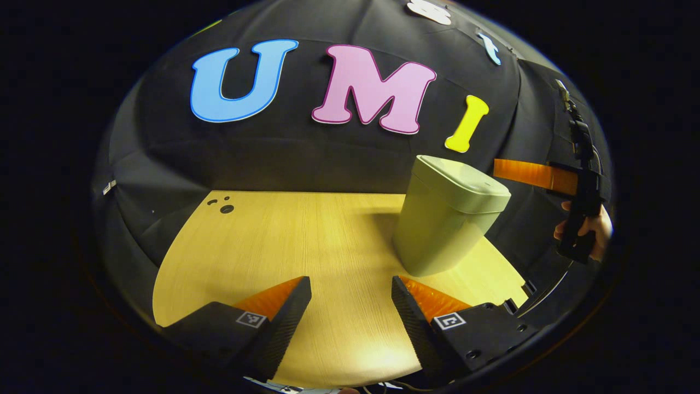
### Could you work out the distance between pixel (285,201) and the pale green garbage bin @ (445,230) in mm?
525

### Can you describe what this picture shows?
A fisheye view from a gripper shows its two jaws in front of a wooden table with a pale green lidded bin on it, and colourful letters on a black backdrop behind.

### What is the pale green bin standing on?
The wooden table

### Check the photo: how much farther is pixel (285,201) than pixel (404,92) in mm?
197

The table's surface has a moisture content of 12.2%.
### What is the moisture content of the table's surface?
The table's surface has a moisture content of 12.2%.

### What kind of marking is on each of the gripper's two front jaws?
Each has a small square black-and-white marker on it.

